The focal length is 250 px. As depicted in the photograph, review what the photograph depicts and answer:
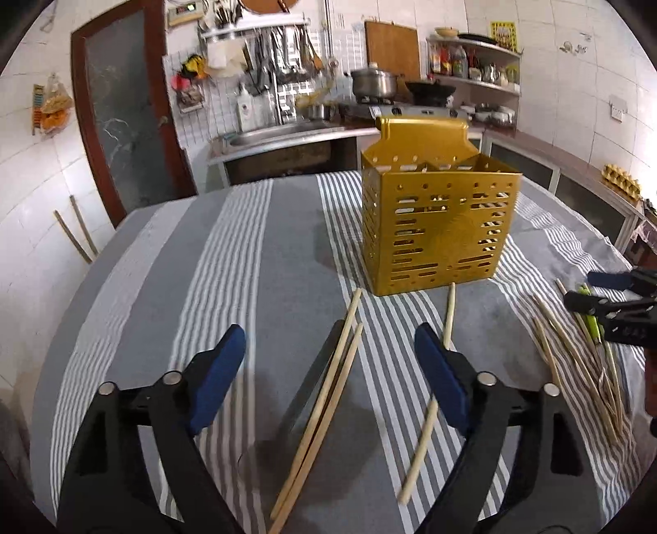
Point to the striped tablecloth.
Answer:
(263, 263)

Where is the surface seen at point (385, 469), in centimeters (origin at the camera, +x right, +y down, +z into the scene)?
(3.8, 13.8, 12.3)

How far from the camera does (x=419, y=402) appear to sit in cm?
15.9

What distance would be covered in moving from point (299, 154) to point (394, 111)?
1.652ft

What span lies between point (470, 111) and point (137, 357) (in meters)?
2.20

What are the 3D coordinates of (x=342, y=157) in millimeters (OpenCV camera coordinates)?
(64, -481, 1105)

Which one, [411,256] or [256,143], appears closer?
[411,256]

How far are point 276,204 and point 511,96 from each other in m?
2.07

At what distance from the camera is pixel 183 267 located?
0.30m

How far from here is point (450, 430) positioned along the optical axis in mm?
137

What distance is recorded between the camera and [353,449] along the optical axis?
137 mm

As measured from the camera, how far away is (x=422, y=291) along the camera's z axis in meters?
0.25

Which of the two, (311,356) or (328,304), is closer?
(311,356)

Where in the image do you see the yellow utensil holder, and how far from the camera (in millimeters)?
(435, 230), 209 millimeters

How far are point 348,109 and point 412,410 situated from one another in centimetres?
134.8

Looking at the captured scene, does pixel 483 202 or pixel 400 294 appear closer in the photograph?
pixel 483 202

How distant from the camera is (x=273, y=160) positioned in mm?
972

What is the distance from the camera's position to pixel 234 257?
307 mm

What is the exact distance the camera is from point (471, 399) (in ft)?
0.21
